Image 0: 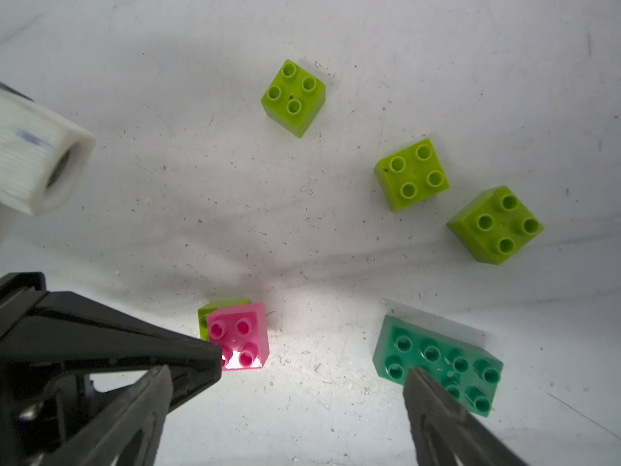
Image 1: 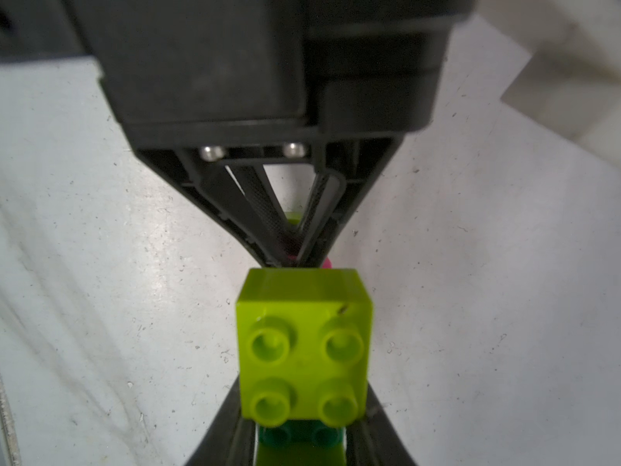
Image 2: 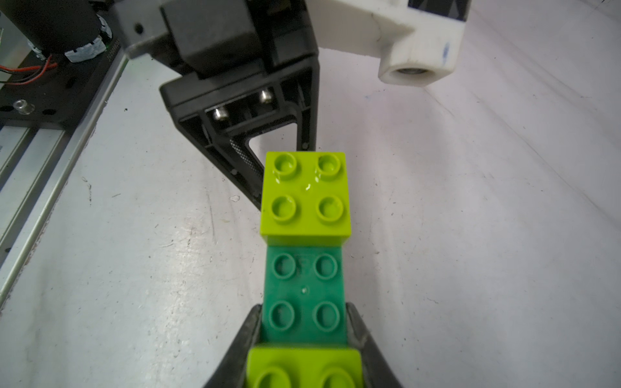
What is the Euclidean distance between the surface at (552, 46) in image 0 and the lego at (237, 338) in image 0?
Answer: approx. 0.262 metres
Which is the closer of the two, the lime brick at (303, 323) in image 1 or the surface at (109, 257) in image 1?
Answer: the lime brick at (303, 323) in image 1
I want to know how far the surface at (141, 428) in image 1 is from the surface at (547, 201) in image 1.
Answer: approx. 0.305 metres
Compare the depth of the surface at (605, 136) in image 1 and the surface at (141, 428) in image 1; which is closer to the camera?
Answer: the surface at (605, 136) in image 1
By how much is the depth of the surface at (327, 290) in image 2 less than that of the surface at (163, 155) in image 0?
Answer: 0.122 metres
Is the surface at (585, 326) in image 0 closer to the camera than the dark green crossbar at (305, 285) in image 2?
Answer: no
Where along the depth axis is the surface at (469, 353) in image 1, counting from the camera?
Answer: approx. 0.196 metres
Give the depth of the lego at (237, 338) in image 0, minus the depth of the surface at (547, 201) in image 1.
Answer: -0.026 metres
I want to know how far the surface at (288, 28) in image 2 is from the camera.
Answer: approx. 0.084 metres
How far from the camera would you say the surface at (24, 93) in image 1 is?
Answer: approx. 0.123 metres
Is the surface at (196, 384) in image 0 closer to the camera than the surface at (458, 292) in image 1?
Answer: yes
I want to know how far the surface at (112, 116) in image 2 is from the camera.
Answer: approx. 0.197 metres
